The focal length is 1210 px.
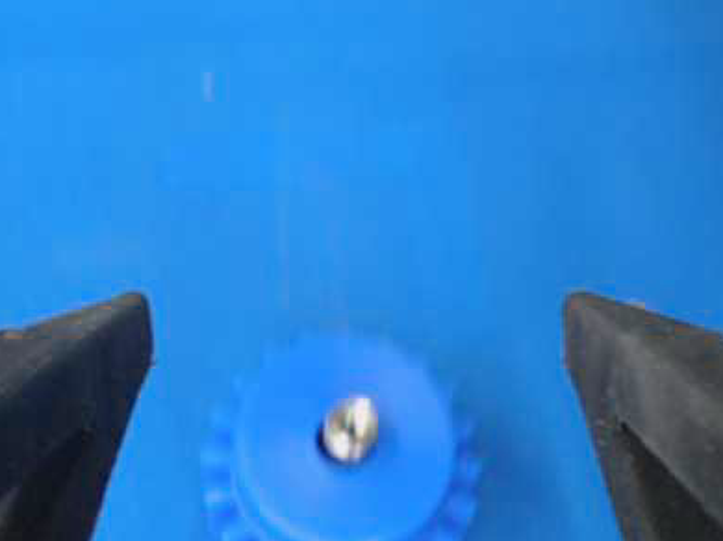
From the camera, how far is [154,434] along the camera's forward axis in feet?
0.94

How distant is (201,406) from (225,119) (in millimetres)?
79

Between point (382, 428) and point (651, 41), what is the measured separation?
152 mm

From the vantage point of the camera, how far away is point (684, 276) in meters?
0.31

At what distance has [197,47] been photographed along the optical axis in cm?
32.8

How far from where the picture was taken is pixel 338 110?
1.056 feet

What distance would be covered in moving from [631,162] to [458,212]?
4.9 cm

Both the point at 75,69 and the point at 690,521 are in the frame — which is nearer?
the point at 690,521

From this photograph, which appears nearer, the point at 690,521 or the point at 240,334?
the point at 690,521

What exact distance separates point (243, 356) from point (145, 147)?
6.5 cm

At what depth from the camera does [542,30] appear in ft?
1.10

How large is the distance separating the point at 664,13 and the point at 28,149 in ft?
0.58

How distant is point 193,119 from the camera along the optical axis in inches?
12.59

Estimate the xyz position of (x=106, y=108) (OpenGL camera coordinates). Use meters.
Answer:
(-0.068, 0.043, -0.321)

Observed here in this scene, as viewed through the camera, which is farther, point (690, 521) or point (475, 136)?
point (475, 136)

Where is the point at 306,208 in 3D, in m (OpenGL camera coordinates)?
(-0.014, 0.016, -0.310)

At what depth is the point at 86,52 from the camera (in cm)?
32.7

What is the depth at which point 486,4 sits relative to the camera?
33.6 cm

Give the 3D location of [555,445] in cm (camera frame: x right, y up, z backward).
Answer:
(4.7, -4.2, -29.0)

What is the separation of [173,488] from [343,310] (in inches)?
2.36

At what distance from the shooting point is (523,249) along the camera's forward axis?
0.31 m
